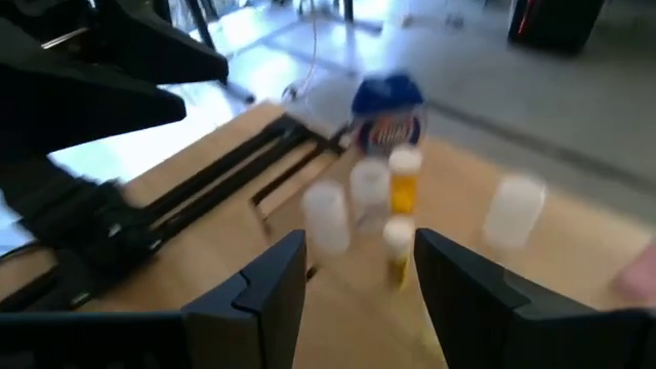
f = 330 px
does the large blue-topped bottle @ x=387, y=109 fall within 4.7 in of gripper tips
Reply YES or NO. NO.
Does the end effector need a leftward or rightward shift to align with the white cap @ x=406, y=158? Right for the white cap @ x=406, y=158.
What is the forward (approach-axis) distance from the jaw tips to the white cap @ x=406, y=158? Something like 16.5 cm.
